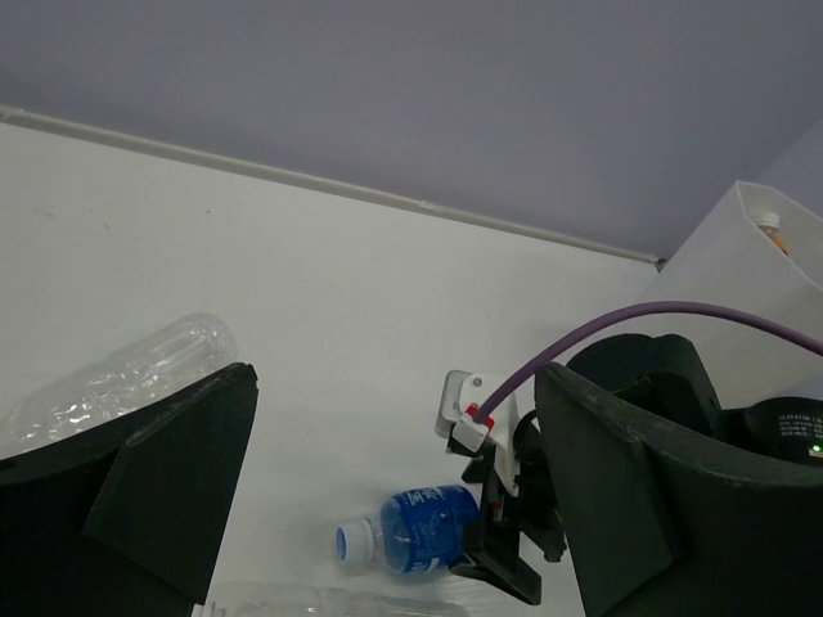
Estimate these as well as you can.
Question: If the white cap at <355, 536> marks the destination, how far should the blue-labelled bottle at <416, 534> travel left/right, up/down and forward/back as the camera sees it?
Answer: left: 5.0 cm; down: 1.2 cm; forward: 2.2 cm

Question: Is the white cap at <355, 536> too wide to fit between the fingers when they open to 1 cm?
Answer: yes

